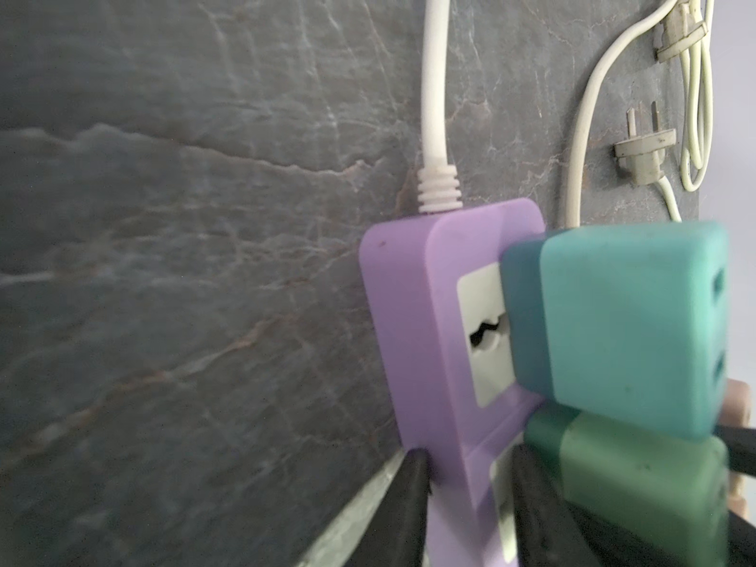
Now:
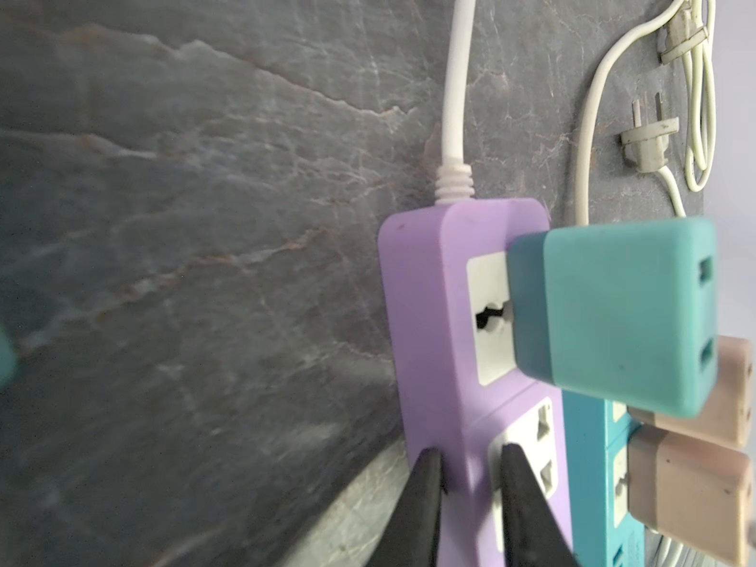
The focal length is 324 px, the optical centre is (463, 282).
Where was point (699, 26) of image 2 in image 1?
[698, 21]
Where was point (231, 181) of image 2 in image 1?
[157, 286]
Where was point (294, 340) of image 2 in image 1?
[248, 447]
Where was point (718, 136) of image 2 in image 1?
[715, 130]
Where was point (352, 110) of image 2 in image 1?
[306, 174]
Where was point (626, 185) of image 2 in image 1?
[619, 198]
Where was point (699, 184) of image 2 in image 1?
[695, 183]
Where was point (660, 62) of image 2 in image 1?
[656, 60]
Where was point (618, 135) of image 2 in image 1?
[612, 147]
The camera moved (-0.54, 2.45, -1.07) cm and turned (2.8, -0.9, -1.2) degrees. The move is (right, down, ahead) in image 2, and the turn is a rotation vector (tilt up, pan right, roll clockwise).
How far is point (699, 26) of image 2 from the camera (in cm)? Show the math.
Same point in image 1: (698, 21)
Lens distortion: small, but non-square pixels can throw off triangulation
Depth by eye ≈ 26.1 cm
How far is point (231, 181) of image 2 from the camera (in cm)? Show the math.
Same point in image 1: (157, 286)
Lens distortion: small
With the camera's turn undone = (157, 286) rotated by (-2.8, 0.9, 1.2) degrees = (166, 295)
Parallax in y = 295 − 181 = 114 px
Pixels from centre = 295 − 282 = 13 px
Depth = (focal length × move down − pixels from centre × move ahead) ÷ parallax = (324 × 2.45 − 13 × (-1.07)) ÷ 114 = (793.8 − (-13.91)) ÷ 114 = 807.71 ÷ 114 = 7.1 cm
